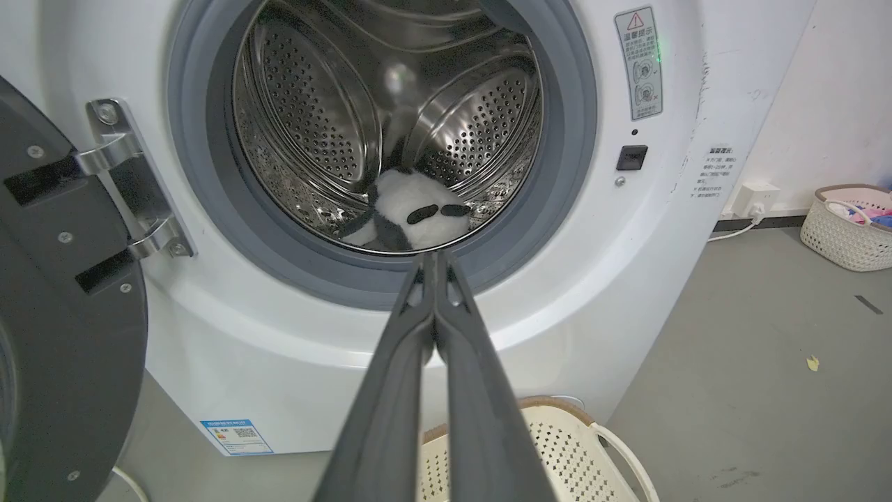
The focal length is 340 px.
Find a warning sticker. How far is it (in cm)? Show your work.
Position in the image: (636, 25)
Edges: (626, 66), (661, 59)
Span in the image = sqrt((661 - 626)^2 + (66 - 59)^2) = 36 px
True span ≈ 2.7 cm
Depth = focal length * true span / span in the image = 340 * 2.7 / 36 = 25.5 cm
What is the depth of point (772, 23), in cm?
21.8
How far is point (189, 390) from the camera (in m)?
0.410
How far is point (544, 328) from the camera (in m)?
0.385
